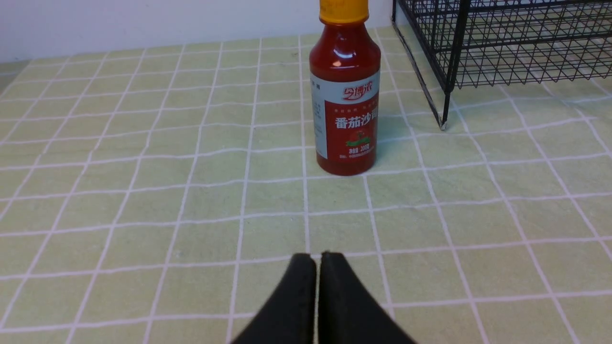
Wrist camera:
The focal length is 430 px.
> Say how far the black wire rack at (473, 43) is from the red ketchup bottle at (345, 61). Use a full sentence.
From the black wire rack at (473, 43) to the red ketchup bottle at (345, 61) it is 27.7 centimeters.
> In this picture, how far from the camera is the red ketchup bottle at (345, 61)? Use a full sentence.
The range from the camera to the red ketchup bottle at (345, 61) is 29.2 centimeters.
